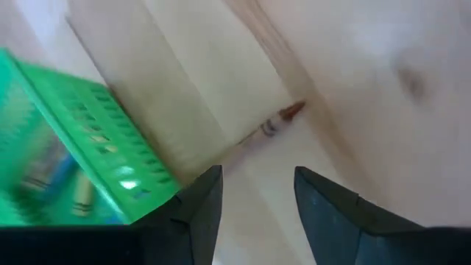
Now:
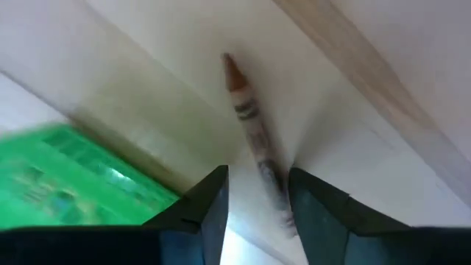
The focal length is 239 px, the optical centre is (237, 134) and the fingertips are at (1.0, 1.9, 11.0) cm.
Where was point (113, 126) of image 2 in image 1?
[137, 101]
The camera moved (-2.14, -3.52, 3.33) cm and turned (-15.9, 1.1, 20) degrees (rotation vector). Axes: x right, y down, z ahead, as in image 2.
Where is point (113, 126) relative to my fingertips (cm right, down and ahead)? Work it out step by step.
Same point in image 1: (137, 101)
Lens distortion: small
Without the rotation = (137, 101) rotated by (15.9, -1.1, -20) degrees = (108, 71)
Parallax in y = 71 - 126 = -55 px
Pixels from centre = 71 - 134 = -63 px
Depth = (focal length * move down - pixels from centre * move ahead) / parallax = (239 * (-3.52) - (-63) * 3.33) / (-55) = (-841.28 - (-209.79)) / (-55) = -631.49 / (-55) = 11.5 cm
Right of the camera = (x - centre x) * depth / focal length = (113 - 237) * 11.5 / 239 = -6.0 cm
Down from the camera = (y - centre y) * depth / focal length = (126 - 134) * 11.5 / 239 = -0.4 cm
From the fingertips = (right, down, depth) - fingertips = (-6.0, -0.4, 11.5) - (1.0, 1.9, 11.0) = (-7.0, -2.3, 0.5) cm
Is that point where the fingertips would close? no
